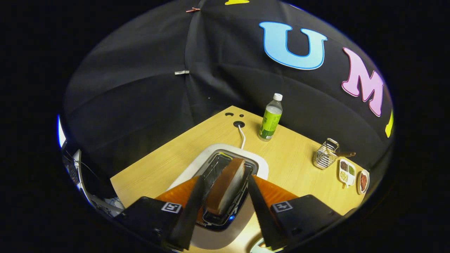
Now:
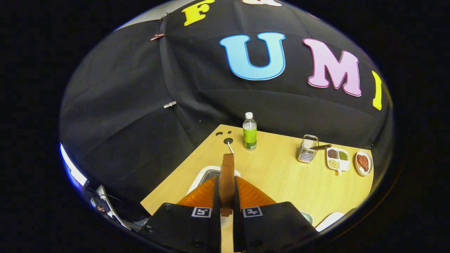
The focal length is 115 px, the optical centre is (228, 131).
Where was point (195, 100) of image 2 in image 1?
[212, 74]
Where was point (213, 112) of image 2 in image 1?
[228, 91]
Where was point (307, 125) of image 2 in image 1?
[325, 130]
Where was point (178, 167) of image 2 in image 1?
[169, 143]
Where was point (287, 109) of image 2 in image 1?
[312, 106]
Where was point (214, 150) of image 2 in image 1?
[220, 131]
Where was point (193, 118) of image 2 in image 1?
[202, 93]
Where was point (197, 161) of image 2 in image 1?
[195, 140]
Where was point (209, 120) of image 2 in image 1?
[219, 100]
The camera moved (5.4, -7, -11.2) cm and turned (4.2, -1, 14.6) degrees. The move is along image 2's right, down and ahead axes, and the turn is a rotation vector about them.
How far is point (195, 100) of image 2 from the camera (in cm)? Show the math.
Match in image 1: (212, 74)
Lens distortion: too large to triangulate
Depth ≈ 77.5 cm
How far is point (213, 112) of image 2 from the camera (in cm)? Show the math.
Match in image 1: (228, 91)
Lens distortion: too large to triangulate
Depth ≈ 79.9 cm
